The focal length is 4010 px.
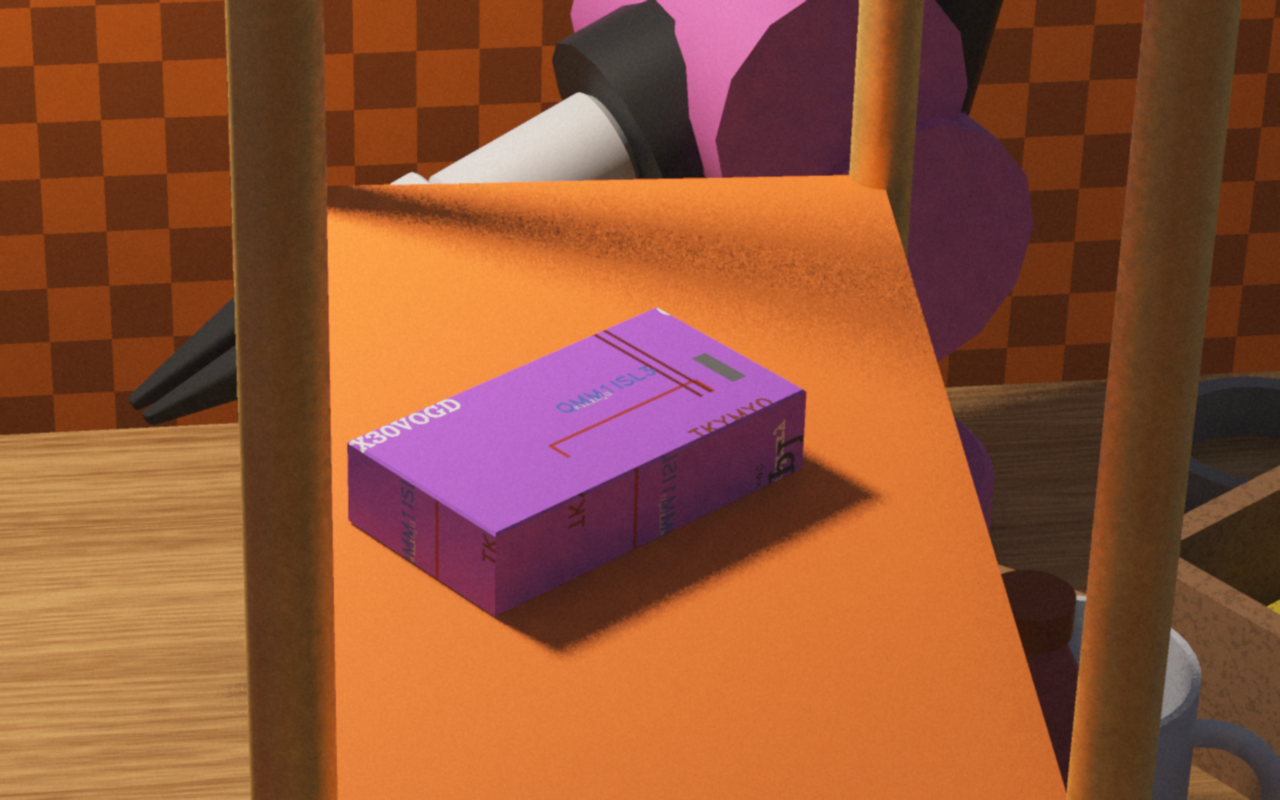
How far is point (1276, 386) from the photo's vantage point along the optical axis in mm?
1699

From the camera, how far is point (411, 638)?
1.074m

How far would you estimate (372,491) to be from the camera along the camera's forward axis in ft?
3.632

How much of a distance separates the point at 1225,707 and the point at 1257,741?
0.297 feet

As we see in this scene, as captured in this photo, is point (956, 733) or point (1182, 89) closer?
point (1182, 89)

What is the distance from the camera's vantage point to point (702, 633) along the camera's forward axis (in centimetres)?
107.9

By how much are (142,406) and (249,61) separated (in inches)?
24.80

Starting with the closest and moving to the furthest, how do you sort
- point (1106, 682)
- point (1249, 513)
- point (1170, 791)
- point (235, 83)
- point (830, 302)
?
point (235, 83) < point (1106, 682) < point (830, 302) < point (1170, 791) < point (1249, 513)

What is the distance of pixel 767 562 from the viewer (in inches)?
43.70

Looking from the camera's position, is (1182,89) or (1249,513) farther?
(1249,513)

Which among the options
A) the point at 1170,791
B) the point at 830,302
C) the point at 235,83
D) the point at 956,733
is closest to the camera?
the point at 235,83

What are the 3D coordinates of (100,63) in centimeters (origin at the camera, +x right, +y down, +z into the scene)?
(-23.8, -14.8, 176.4)

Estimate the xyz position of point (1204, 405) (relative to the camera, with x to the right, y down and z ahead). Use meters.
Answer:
(0.239, 0.002, 1.695)

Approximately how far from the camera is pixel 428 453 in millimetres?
1103

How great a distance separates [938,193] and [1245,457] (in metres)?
0.261

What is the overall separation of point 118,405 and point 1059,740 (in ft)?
2.203

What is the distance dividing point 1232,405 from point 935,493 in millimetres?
584

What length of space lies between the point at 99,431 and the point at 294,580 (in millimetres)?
802

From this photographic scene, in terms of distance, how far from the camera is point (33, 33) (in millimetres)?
1752

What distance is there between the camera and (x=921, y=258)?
1.515 m

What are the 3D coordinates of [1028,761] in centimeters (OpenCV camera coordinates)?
(10.0, 9.3, 103.3)

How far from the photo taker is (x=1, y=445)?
5.507 feet
